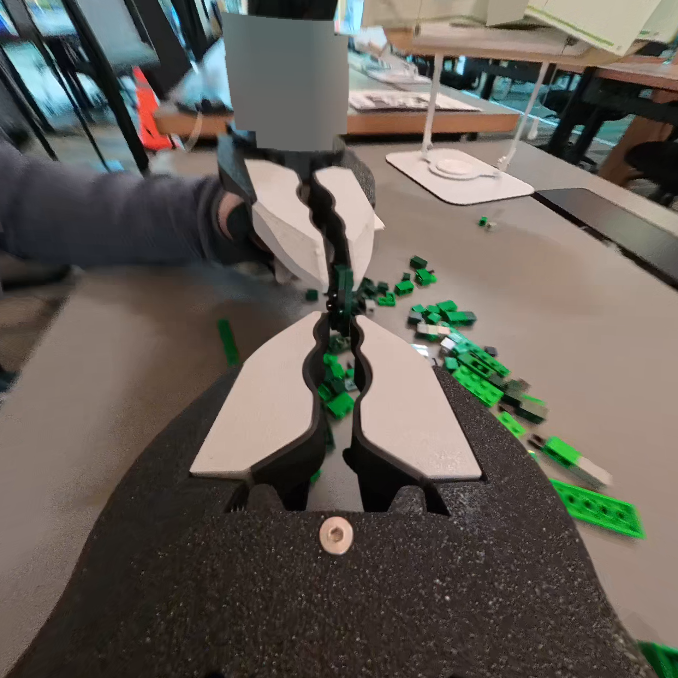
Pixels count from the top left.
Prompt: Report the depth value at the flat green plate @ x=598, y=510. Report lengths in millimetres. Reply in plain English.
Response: In camera coordinates, the flat green plate @ x=598, y=510 has a depth of 152 millimetres.

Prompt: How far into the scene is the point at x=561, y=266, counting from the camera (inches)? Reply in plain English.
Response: In this image, the depth of the point at x=561, y=266 is roughly 12.3 inches.

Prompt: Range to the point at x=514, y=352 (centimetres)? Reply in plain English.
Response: The camera is separated from the point at x=514, y=352 by 23.0 centimetres.

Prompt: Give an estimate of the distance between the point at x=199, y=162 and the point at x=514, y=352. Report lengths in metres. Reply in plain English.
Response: In the real scene, the point at x=199, y=162 and the point at x=514, y=352 are separated by 0.560 metres, point to point.

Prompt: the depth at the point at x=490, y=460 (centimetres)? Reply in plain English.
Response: Seen from the camera, the point at x=490, y=460 lies at a depth of 6.6 centimetres.

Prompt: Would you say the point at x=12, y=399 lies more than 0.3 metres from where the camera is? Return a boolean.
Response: false

